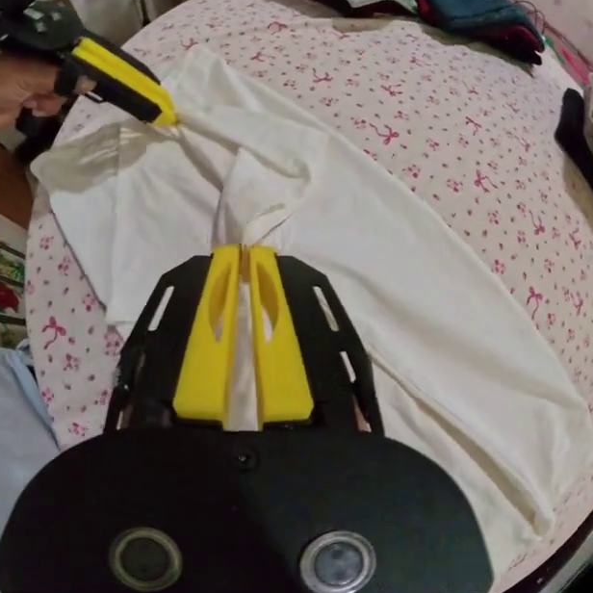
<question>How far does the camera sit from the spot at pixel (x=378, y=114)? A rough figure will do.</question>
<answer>Looks like 0.23 meters.</answer>
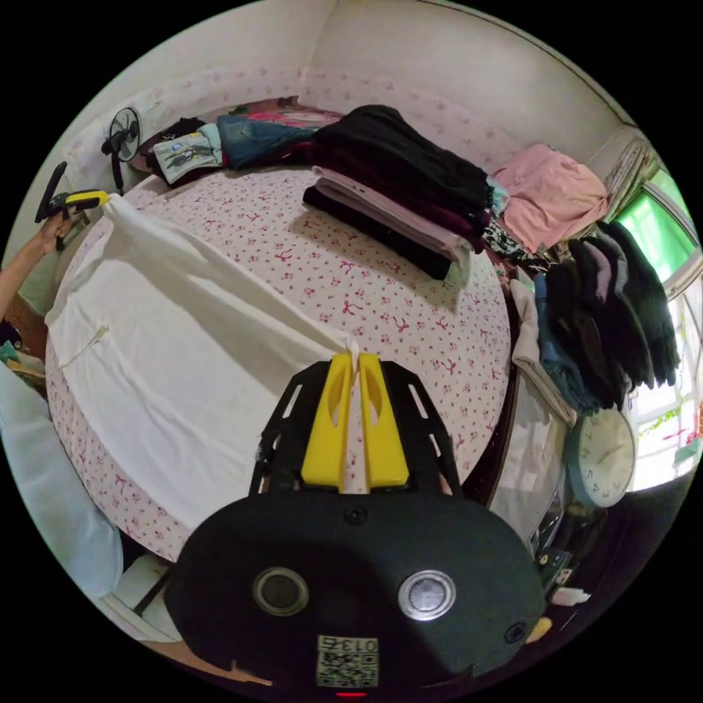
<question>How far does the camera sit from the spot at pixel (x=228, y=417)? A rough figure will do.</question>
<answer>Looks like 0.20 meters.</answer>
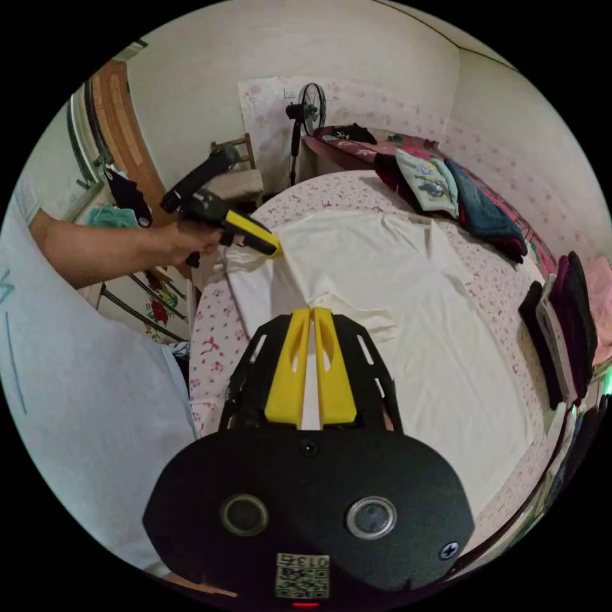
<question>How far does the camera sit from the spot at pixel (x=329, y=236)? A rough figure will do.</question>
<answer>Looks like 0.32 meters.</answer>
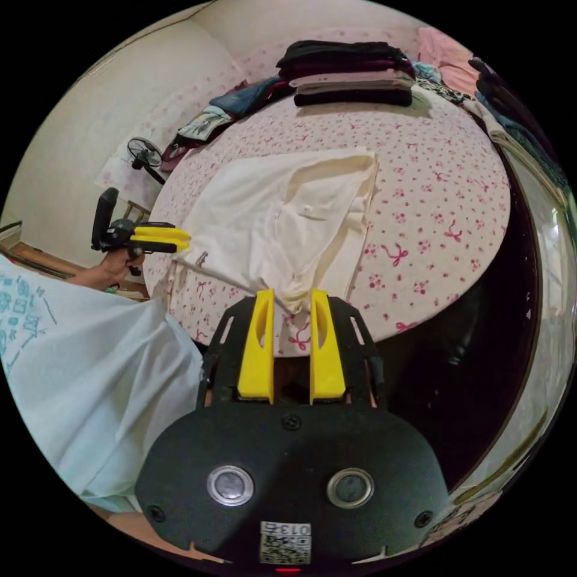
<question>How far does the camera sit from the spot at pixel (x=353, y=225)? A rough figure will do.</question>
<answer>Looks like 0.17 meters.</answer>
